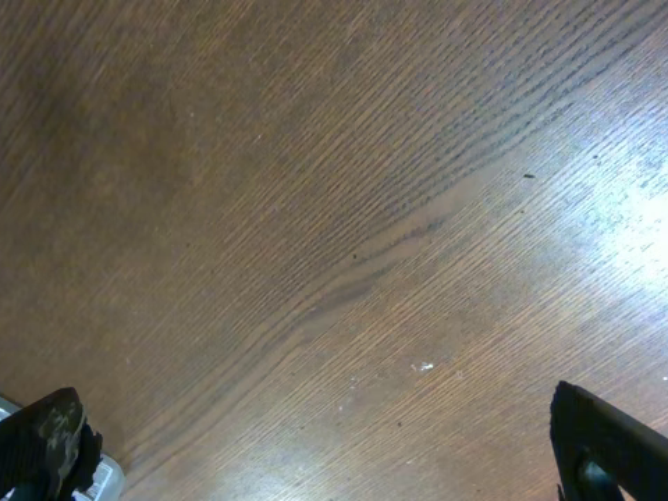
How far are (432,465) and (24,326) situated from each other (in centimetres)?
26.2

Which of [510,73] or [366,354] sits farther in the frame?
[366,354]

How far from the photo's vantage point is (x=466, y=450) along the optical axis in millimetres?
285

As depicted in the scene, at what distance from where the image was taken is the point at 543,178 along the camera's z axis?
8.83 inches

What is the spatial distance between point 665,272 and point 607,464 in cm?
20.5

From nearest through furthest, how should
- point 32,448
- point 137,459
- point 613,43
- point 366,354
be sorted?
point 32,448, point 613,43, point 366,354, point 137,459

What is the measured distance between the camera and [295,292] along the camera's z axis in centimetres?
24.5

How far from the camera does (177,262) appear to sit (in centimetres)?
23.7

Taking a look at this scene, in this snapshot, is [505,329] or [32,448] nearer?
[32,448]

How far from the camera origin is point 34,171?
0.218 meters

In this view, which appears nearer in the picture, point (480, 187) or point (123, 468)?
point (480, 187)

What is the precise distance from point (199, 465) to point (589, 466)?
0.263 metres

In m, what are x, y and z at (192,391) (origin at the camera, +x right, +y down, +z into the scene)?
(-0.086, 0.085, 0.267)

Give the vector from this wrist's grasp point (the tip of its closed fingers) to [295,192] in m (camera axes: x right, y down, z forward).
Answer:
(-0.012, -0.063, 0.130)

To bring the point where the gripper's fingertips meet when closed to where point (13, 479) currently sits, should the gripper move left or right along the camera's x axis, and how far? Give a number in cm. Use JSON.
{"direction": "left", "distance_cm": 4.4}

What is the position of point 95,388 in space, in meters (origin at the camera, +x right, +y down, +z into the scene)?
(-0.147, 0.085, 0.266)

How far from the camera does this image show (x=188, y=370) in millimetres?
262

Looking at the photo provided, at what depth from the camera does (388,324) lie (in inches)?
9.94

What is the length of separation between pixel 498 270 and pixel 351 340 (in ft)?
0.285

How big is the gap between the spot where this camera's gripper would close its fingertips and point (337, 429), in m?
0.199

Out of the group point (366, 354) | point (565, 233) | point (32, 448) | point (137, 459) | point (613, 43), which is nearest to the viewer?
point (32, 448)

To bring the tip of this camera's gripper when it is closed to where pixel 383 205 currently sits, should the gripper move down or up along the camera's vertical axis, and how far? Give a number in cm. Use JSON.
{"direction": "up", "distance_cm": 5.7}

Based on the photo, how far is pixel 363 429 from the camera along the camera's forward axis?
10.98 inches

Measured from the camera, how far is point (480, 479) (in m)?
0.294

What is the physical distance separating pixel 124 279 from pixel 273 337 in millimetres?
88

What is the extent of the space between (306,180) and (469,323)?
11.9cm

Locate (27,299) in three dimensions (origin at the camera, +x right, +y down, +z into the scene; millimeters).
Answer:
(-175, 28, 244)
